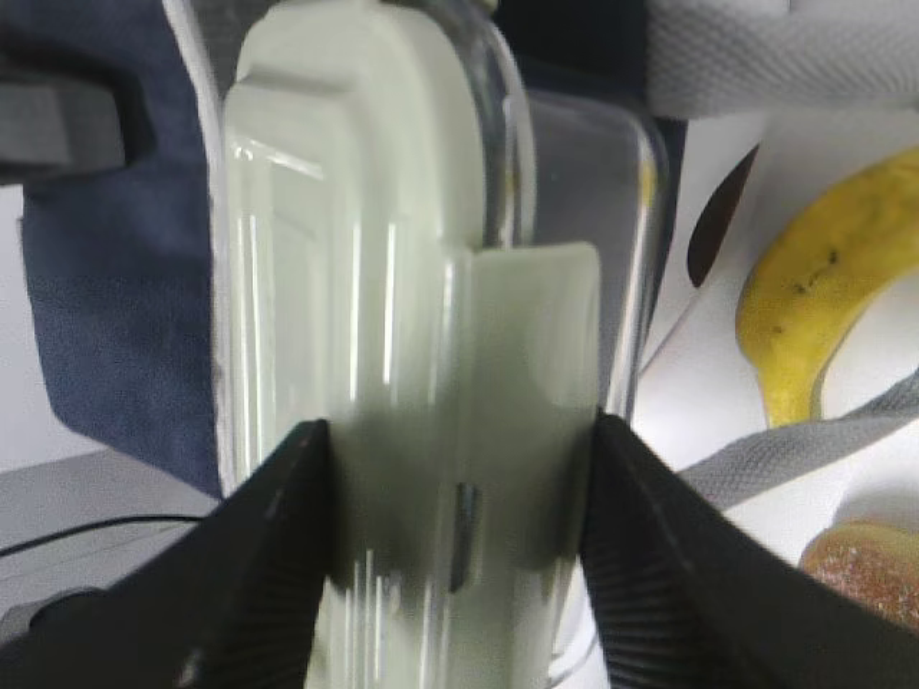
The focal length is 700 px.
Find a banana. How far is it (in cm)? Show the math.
Location: (850, 244)
Endpoints: (775, 241), (868, 303)
Apparent span = √((868 - 775)² + (303 - 241)²) = 112 px
Actual span ≈ 3.5 cm
Distance from the camera = focal length · actual span / apparent span = 700 · 3.5 / 112 = 21.9 cm
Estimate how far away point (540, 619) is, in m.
0.112
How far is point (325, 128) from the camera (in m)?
0.103
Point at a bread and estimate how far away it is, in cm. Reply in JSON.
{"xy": [866, 560], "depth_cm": 24.6}
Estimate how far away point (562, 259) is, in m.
0.092
